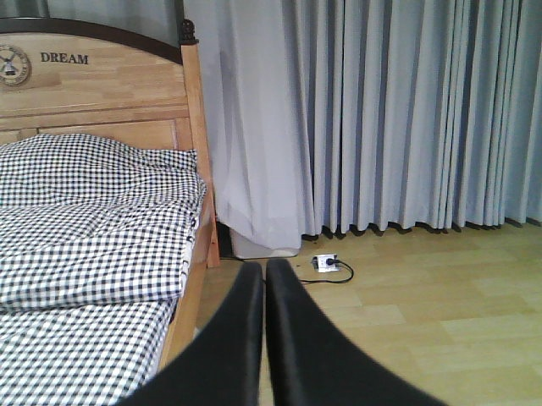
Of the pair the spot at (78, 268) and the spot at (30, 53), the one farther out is the spot at (30, 53).
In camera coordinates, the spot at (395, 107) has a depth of 2.056 meters.
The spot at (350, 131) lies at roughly 2.048 meters from the camera.
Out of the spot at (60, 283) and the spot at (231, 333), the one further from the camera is the spot at (60, 283).
